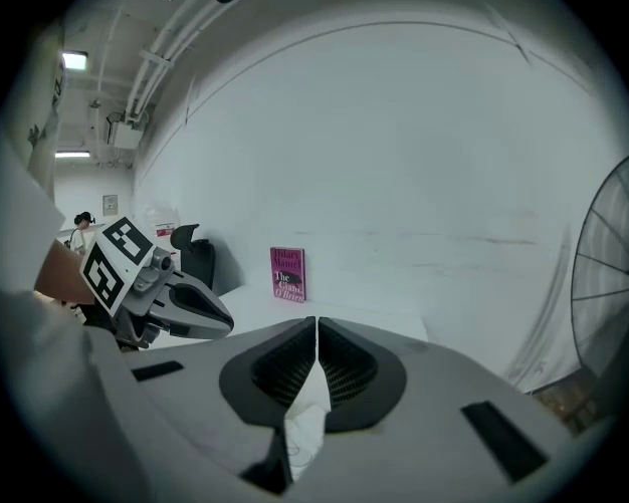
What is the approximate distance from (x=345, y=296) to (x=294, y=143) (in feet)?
2.211

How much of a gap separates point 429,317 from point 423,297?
9.5 centimetres

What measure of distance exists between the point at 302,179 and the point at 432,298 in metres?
0.677

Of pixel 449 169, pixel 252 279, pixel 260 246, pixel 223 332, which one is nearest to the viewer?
pixel 223 332

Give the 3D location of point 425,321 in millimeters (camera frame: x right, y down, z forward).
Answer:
(429, 276, 479)

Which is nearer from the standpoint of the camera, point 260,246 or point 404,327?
point 404,327

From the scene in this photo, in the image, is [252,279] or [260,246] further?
[252,279]

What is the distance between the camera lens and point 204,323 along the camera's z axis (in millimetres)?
148

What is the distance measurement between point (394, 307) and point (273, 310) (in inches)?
18.94

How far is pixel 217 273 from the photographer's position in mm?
943

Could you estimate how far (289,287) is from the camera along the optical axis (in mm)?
666

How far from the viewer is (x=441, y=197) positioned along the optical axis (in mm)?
389

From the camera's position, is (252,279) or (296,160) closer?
(296,160)

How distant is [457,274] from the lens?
1.338 ft

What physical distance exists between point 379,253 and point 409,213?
17.2 cm

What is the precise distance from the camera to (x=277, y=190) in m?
0.627

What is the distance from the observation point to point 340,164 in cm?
50.2

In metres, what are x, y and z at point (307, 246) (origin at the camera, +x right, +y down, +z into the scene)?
(-0.027, -0.021, 0.621)

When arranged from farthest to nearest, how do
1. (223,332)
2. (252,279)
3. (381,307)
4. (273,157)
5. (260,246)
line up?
(252,279) → (260,246) → (273,157) → (381,307) → (223,332)

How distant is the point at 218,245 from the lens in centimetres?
88.1

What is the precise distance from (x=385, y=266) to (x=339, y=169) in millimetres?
392

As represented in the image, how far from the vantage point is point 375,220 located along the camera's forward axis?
496 millimetres

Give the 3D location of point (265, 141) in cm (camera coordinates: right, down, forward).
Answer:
(-23.3, -52.1, 60.3)
